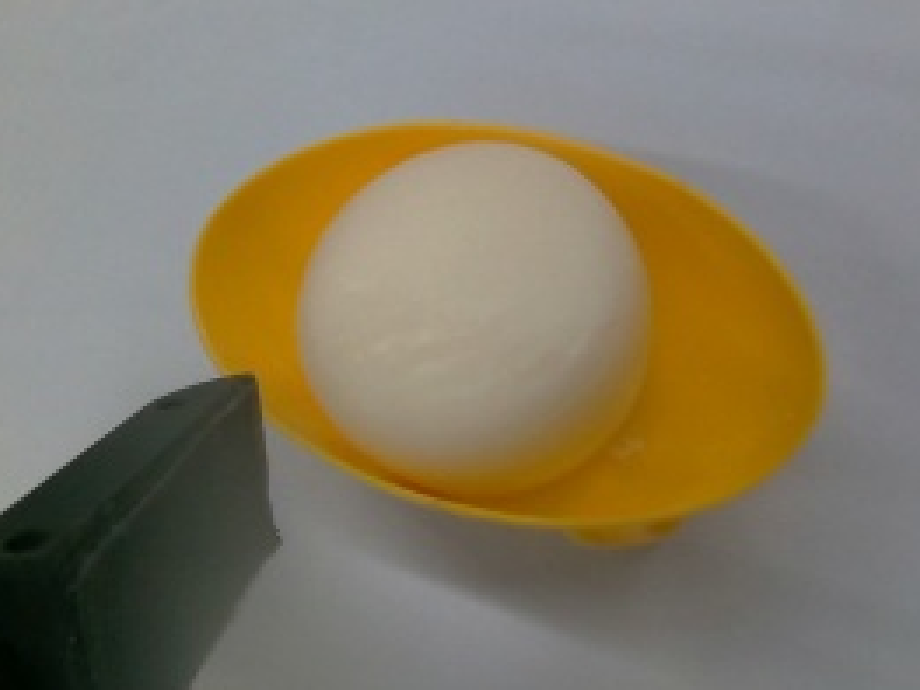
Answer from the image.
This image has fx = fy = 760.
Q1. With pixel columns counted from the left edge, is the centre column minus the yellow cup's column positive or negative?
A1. negative

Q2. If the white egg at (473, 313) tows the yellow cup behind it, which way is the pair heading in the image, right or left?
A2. left

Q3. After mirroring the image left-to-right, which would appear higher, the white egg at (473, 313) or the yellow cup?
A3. the white egg

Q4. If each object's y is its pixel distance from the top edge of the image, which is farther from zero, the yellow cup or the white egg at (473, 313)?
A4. the yellow cup

